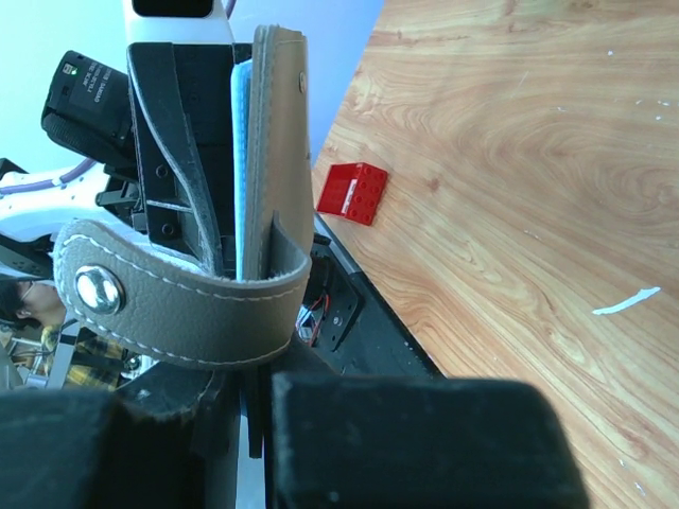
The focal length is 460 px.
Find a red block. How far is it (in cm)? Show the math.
Location: (358, 180)
Opposite edges: (344, 217), (362, 163)
Apparent size = √((362 - 344)² + (217 - 163)²) = 57 px
Actual size ≈ 6.3 cm
Depth = focal length × actual size / apparent size = 460 × 6.3 / 57 = 50.8 cm
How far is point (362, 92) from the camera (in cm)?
64.5
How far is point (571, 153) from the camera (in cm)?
28.7
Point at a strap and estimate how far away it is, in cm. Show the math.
Location: (207, 322)
Opposite edges: (61, 295), (303, 293)
Apparent size = √((303 - 61)² + (295 - 293)²) = 242 px
Actual size ≈ 4.5 cm
Depth = focal length × actual size / apparent size = 460 × 4.5 / 242 = 8.6 cm
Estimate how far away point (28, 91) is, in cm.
69.3
